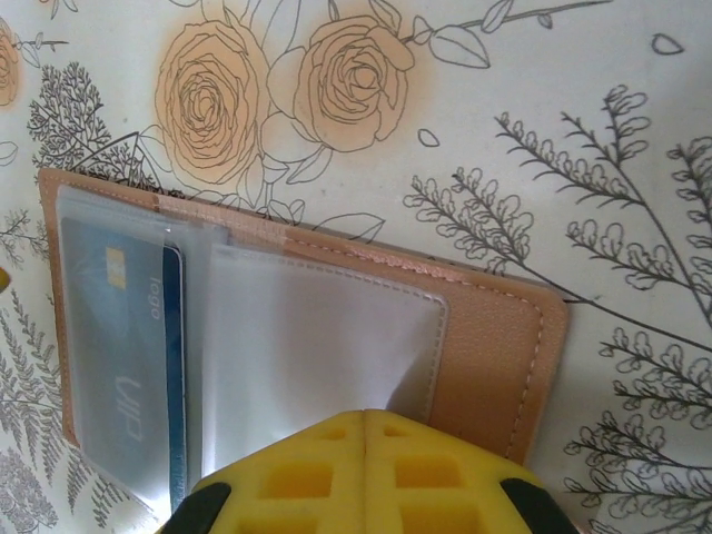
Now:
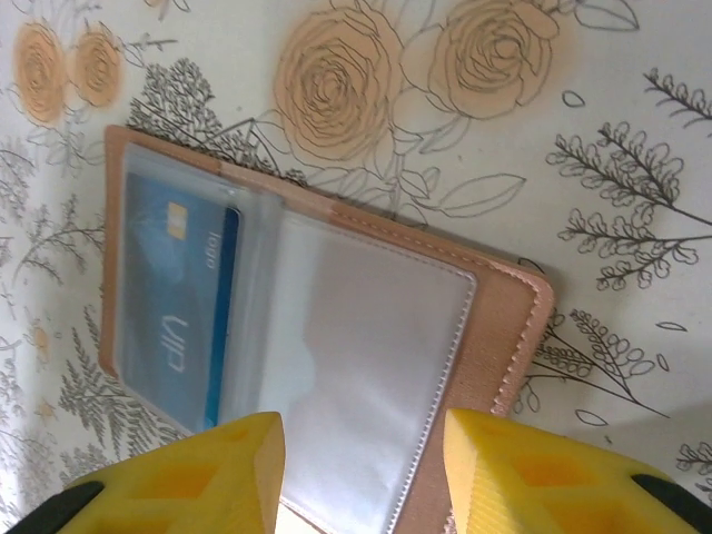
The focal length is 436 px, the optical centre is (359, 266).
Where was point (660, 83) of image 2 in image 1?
[510, 129]
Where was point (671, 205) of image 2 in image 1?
[521, 262]
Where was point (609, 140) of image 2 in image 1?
[462, 186]
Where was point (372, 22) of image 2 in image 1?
[241, 39]
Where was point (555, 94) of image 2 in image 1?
[411, 131]
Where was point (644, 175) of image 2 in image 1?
[496, 227]
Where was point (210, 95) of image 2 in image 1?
[99, 103]
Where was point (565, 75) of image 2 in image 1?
[421, 111]
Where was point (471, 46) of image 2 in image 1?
[332, 72]
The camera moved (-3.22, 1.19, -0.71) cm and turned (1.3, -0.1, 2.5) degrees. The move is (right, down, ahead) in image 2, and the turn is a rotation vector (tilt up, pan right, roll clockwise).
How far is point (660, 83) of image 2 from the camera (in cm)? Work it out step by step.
Same point in image 1: (510, 129)
Lens distortion: small
Without the rotation = (510, 129) rotated by (-1.3, 0.1, -2.5) degrees = (504, 133)
Disparity in x = 504 - 660 = -156 px
Pixels from centre = 504 - 359 = 145 px
Depth = (focal length × move right - pixels from centre × move ahead) / disparity = (436 × (-3.22) - 145 × (-0.71)) / (-156) = (-1403.92 - (-102.95)) / (-156) = -1300.97 / (-156) = 8.3 cm
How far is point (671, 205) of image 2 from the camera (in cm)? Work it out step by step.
Same point in image 1: (521, 262)
Lens distortion: small
Without the rotation = (521, 262) rotated by (-1.3, 0.1, -2.5) degrees = (522, 265)
Disparity in x = 522 - 671 = -149 px
Pixels from centre = 522 - 359 = 163 px
Depth = (focal length × move right - pixels from centre × move ahead) / disparity = (436 × (-3.22) - 163 × (-0.71)) / (-149) = (-1403.92 - (-115.73)) / (-149) = -1288.19 / (-149) = 8.6 cm
